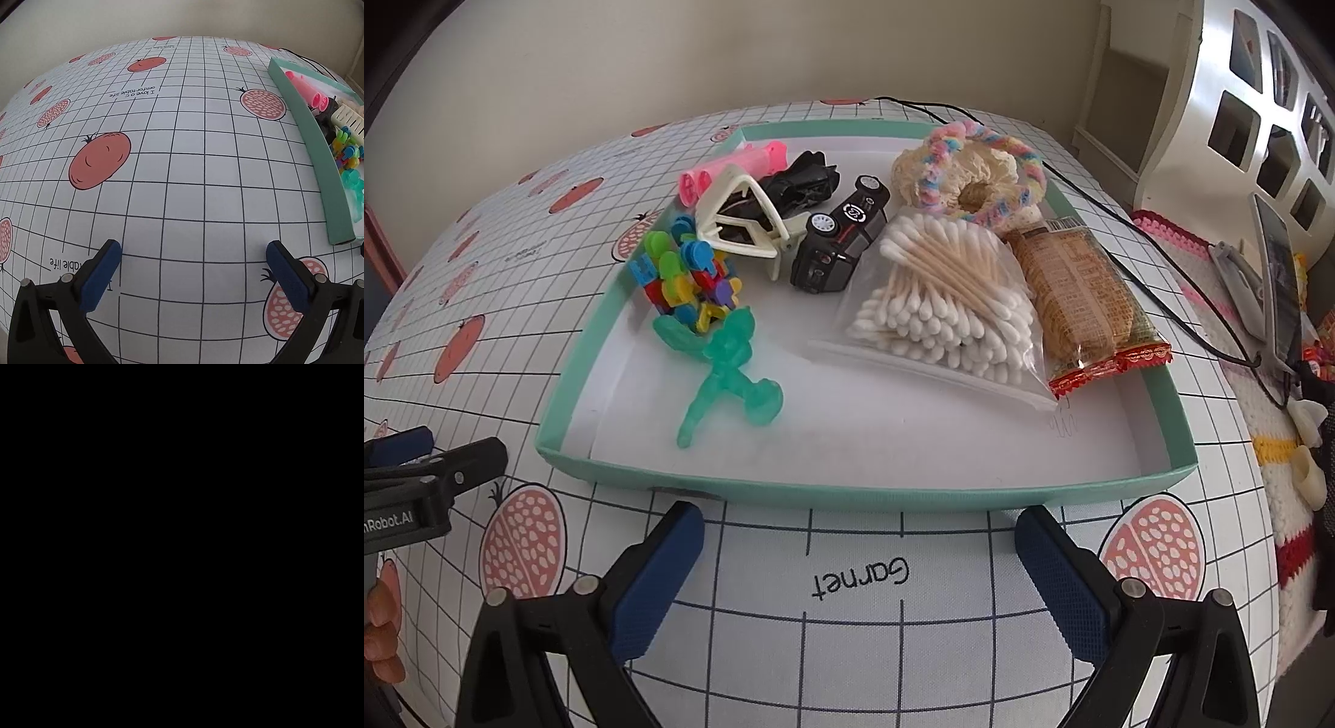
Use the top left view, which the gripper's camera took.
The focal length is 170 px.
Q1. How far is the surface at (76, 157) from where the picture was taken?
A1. Roughly 16 cm from the viewpoint.

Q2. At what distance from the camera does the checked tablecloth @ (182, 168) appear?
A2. Approximately 14 cm.

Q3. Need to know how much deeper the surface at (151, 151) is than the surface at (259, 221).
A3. 4 cm.

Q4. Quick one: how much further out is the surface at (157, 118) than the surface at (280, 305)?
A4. Close to 9 cm.

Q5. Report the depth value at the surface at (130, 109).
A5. 19 cm or so.

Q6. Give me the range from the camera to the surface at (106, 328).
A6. The depth is 8 cm.

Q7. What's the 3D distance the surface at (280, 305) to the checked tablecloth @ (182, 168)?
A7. Roughly 13 cm in a straight line.

